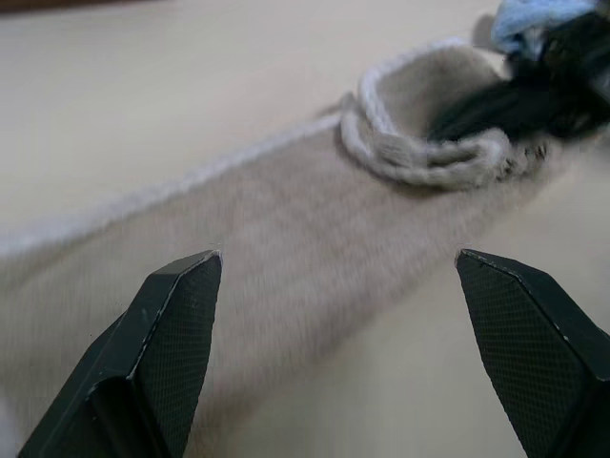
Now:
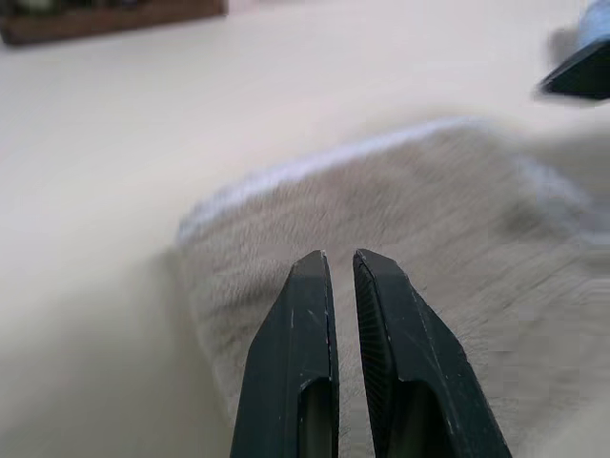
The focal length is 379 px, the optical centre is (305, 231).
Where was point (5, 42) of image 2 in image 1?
out of view
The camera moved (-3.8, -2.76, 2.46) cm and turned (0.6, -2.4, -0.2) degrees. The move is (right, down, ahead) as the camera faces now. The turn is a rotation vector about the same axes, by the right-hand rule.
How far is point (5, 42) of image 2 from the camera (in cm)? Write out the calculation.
Match in image 1: out of view, so can't triangulate
Depth by eye ≈ 33.8 cm
